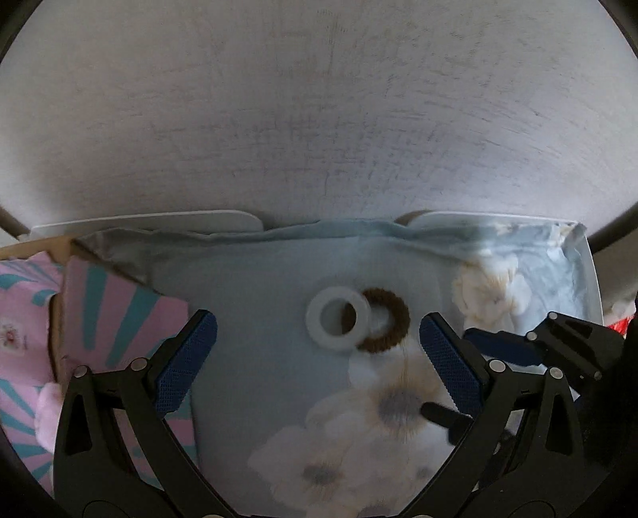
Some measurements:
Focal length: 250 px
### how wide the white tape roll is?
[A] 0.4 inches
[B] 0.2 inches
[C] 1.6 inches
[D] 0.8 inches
[C]

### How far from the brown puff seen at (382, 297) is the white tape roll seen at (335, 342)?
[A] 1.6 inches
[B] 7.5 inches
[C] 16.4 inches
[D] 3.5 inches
[A]

